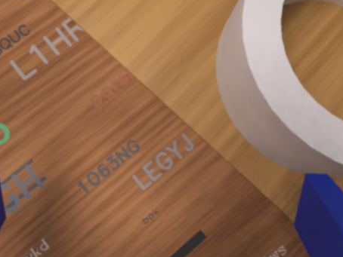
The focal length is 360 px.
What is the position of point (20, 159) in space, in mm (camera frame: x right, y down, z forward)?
(-71, 14, 167)

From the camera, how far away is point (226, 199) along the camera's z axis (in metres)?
0.17

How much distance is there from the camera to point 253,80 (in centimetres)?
13.0

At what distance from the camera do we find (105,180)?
16.9 cm

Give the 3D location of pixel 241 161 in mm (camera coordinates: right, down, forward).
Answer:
(32, 15, 173)

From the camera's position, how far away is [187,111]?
17.4 cm

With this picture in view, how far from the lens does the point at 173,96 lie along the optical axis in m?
0.17

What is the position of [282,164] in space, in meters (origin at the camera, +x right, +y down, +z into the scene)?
(0.051, 0.016, 0.171)

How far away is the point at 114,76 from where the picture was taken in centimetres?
17.6

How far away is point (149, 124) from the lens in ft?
0.57

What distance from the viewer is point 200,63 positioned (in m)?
0.18

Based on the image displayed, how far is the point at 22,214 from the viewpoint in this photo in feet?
0.54
